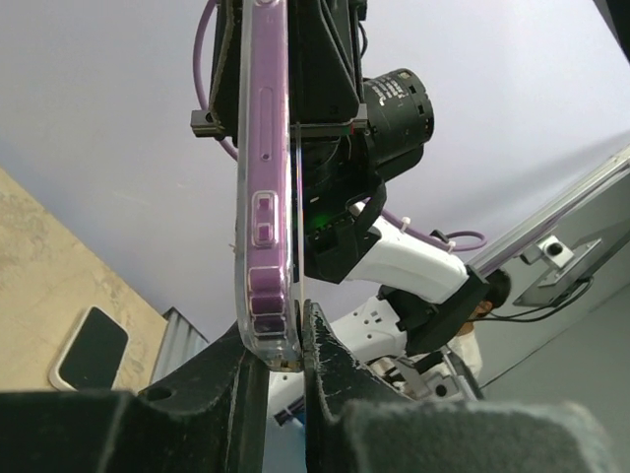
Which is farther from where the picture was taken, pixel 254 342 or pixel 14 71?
pixel 14 71

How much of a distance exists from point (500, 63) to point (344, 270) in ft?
1.874

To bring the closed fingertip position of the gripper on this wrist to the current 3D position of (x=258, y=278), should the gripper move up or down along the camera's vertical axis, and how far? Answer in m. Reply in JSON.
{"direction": "up", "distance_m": 0.017}

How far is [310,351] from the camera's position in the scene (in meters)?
0.098

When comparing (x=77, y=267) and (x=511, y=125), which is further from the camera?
(x=511, y=125)

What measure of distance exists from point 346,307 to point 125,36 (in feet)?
1.892

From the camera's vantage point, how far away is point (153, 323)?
69.7 centimetres

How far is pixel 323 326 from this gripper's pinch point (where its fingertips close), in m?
0.035

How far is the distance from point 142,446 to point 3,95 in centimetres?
74.7

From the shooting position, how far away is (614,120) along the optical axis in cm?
77.4

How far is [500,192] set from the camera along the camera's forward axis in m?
0.786

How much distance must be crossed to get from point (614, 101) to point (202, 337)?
870 mm

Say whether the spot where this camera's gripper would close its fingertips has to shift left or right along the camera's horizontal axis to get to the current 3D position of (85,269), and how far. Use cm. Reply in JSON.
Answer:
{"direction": "left", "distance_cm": 33.9}

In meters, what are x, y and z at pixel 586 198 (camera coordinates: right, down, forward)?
(0.499, -0.070, 0.780)

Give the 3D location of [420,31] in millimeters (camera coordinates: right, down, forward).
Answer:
(168, -326, 674)

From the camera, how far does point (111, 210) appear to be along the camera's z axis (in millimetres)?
684

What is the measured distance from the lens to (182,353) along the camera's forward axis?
70.6 cm

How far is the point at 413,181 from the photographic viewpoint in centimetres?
75.7

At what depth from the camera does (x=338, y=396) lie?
71mm

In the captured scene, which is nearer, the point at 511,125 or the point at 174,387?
the point at 174,387

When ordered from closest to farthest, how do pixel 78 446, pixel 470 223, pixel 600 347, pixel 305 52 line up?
pixel 78 446 < pixel 305 52 < pixel 470 223 < pixel 600 347

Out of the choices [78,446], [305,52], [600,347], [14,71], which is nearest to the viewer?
[78,446]

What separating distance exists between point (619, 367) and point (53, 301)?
316.1 cm

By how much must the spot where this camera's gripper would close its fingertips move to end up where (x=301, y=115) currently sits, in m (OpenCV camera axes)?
(0.005, -0.074, 0.024)

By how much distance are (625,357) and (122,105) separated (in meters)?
3.168

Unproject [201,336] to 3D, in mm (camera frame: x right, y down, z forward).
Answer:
(-217, 190, 799)

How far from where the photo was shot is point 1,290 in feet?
1.548
